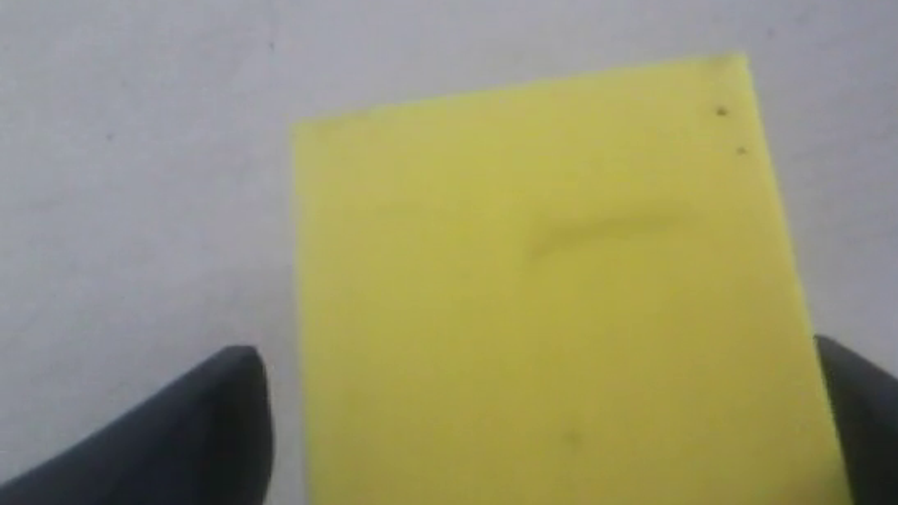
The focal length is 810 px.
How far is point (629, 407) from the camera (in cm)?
9.4
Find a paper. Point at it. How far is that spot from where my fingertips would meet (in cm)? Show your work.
Where the fingertips would meet: pixel (533, 452), depth ≈ 12.0 cm
Paper: pixel (563, 384), depth ≈ 9.5 cm
Ahead = object depth − fingertip depth = 9.5 − 12.0 = -2.5 cm
Right of the fingertips ≈ 0.3 cm
Down from the fingertips ≈ -1.4 cm
Distance = √(ahead² + right² + down²) = √((-2.5)² + 0.3² + (-1.4)²) = 2.9 cm
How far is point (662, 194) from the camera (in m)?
0.103
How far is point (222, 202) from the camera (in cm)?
17.4
